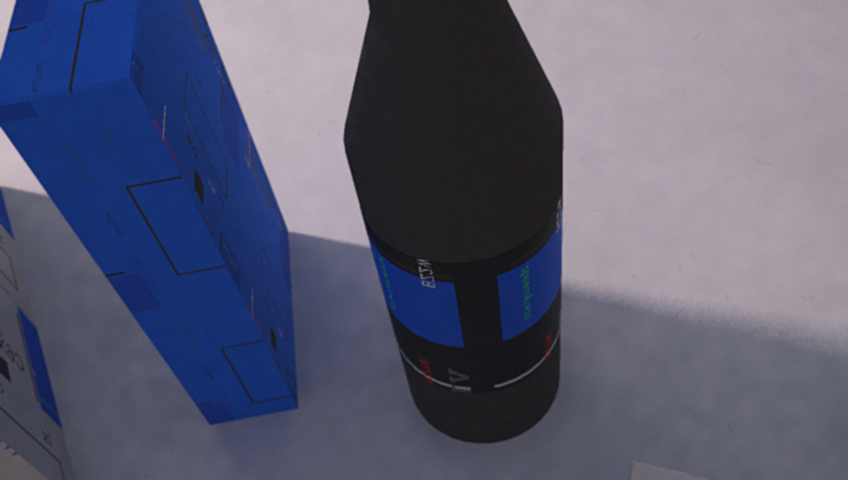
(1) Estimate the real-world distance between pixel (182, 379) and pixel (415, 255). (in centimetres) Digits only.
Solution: 12.4
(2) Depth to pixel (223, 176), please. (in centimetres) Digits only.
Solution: 28.4
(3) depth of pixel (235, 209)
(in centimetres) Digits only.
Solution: 29.3
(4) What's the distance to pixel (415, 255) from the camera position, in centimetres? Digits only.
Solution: 23.5
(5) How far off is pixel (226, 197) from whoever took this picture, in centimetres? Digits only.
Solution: 28.3
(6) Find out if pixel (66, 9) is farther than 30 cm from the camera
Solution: No
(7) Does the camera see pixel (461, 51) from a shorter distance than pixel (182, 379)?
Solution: Yes
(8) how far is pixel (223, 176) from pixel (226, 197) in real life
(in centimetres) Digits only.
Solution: 0.7
